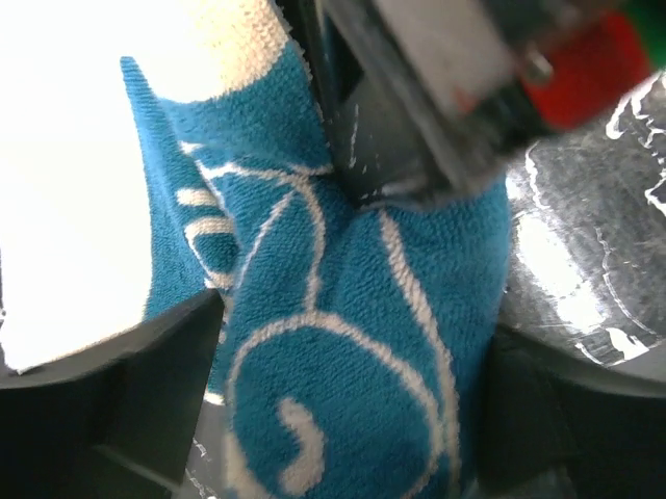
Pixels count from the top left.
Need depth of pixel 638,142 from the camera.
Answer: 128 mm
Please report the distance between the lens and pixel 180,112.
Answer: 99 mm
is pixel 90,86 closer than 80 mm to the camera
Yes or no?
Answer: No
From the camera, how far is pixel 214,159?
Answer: 104 mm
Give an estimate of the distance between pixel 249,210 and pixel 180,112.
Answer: 29 mm
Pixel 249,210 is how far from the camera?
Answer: 104 mm
